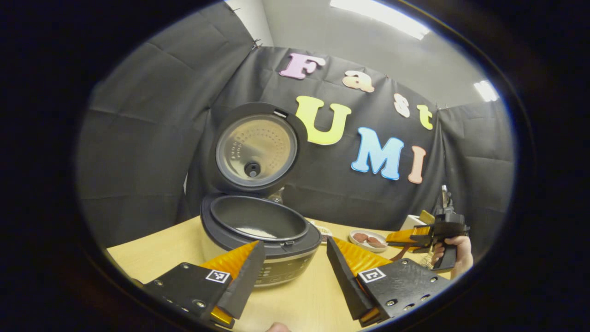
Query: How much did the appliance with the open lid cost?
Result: Can't tell from the photo.
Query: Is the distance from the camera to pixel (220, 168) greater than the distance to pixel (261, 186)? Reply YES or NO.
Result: NO
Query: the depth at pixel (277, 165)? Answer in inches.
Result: 18.1
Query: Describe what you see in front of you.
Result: Through a round fisheye view, an open rice cooker sits on a light wooden table between your gripper's fingers, with a hand holding another gripper at the right and colorful letters spelling "Fast UMI" on a black curtain behind.
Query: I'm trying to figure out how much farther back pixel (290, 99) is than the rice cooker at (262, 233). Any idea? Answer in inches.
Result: 21.1
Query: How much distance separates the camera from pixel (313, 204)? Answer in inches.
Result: 36.0
